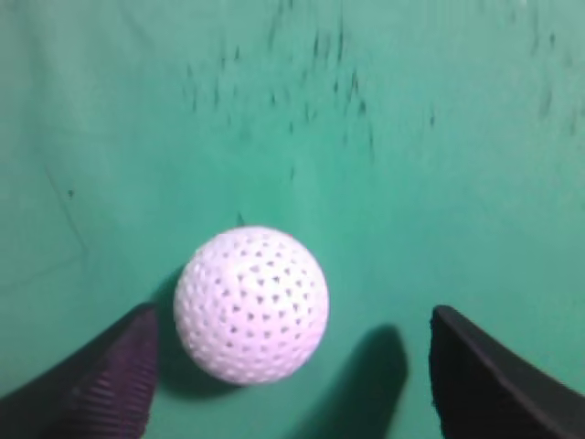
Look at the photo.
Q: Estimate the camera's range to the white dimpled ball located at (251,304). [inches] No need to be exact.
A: 4
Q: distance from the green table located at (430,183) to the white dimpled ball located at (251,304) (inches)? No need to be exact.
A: 3
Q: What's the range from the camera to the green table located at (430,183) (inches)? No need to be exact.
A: 5
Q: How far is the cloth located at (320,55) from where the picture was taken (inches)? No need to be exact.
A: 5
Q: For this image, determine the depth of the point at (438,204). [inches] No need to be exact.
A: 5
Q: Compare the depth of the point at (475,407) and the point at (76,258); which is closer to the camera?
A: point at (475,407)
